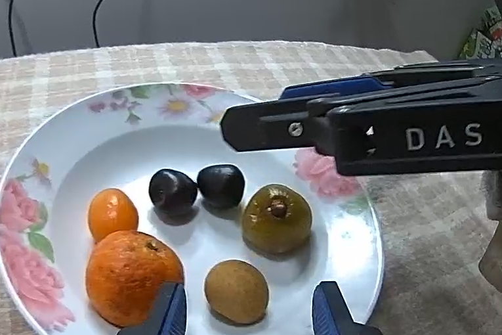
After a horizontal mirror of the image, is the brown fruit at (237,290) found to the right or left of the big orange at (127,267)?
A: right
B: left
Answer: B
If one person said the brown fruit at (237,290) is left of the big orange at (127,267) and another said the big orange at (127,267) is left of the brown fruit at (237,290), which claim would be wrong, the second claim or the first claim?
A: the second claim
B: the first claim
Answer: B
